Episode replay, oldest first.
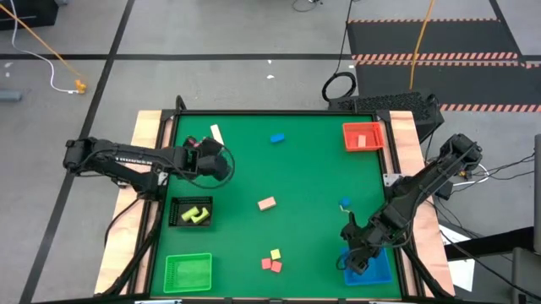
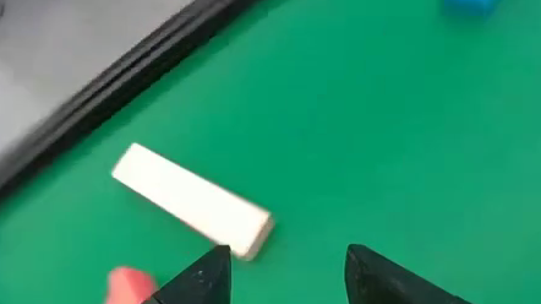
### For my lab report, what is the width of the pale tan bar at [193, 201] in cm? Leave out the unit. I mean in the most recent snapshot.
3.1

